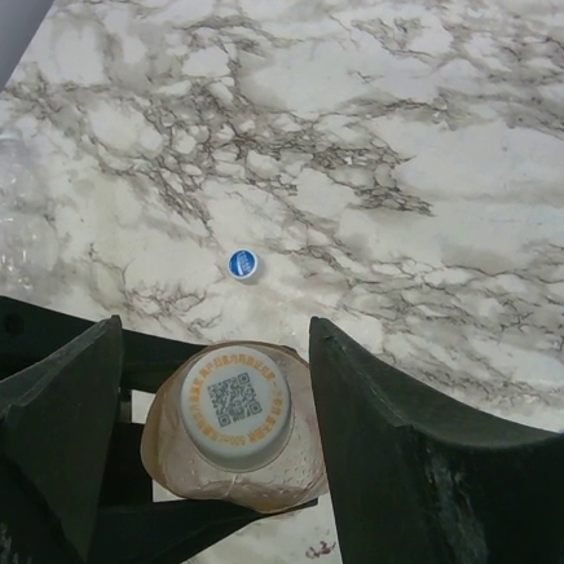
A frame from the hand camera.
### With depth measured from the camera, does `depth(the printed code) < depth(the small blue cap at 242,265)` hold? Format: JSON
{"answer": "yes"}

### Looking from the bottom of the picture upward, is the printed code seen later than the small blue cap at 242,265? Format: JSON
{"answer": "no"}

